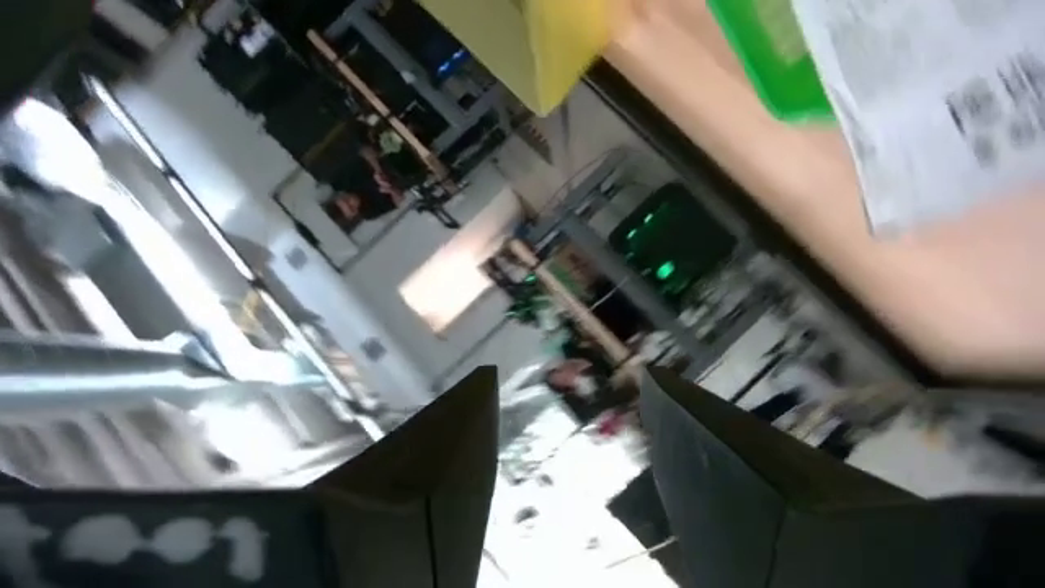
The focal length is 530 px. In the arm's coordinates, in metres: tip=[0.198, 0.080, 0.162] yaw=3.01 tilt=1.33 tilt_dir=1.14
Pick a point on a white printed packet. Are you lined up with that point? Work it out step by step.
White printed packet: at (939, 90)
Going straight down, the gripper lands at: (999, 27)
Gap right in the picture ≈ 0.005 m, ignoring height (the point only appears left of the landing spot because of the viewpoint)
Gap up in the picture ≈ -0.016 m
Picture right, in the arm's axes = (cos(yaw), sin(yaw)) = (cos(3.01), sin(3.01)) = (-0.991, 0.131)
Picture up, in the arm's axes = (-sin(yaw), cos(yaw)) = (-0.131, -0.991)
Move = gap right · picture right + gap up · picture up = 0.005 · (-0.991, 0.131) + (-0.016) · (-0.131, -0.991) = (-0.003, 0.017) m
New position = tip + move = (0.198, 0.080) + (-0.003, 0.017) = (0.195, 0.097) m
Length of the move = √((-0.003)² + 0.017²) = 0.017 m
Lined up (within 0.02 m)? 0.017 < 0.02, so yes
